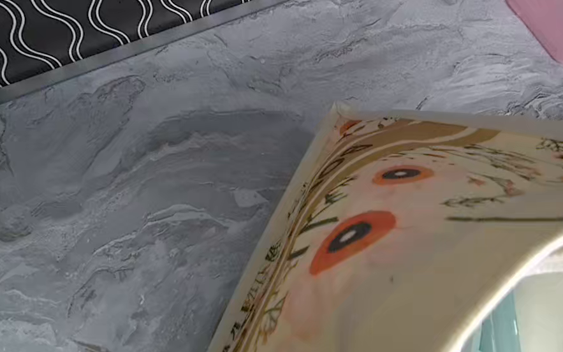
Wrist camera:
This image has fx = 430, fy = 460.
Question: Does the point at (69, 220) appear deeper in the image than the point at (277, 29)?
Answer: nope

Question: Does the point at (148, 345) appear deeper in the image than the point at (47, 0)?
Answer: nope

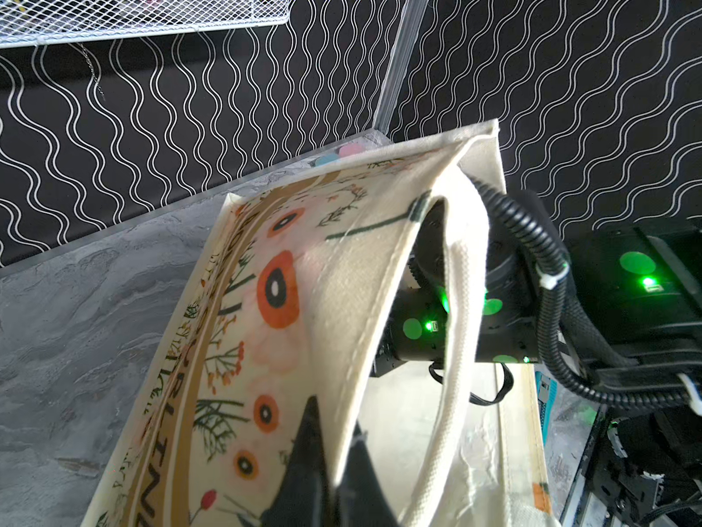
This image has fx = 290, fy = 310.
Question: Does the point at (247, 413) appear deeper in the image than the point at (92, 264)?
Answer: nope

Question: Does the point at (486, 66) appear deeper in the image than the point at (113, 365)?
Answer: yep

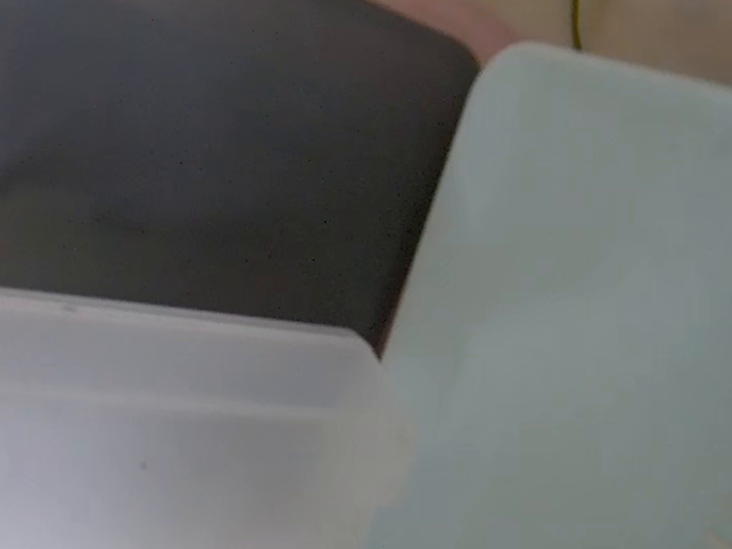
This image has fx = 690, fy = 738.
Question: Does the point at (724, 228) appear deeper in the image than the point at (176, 133)?
Answer: nope

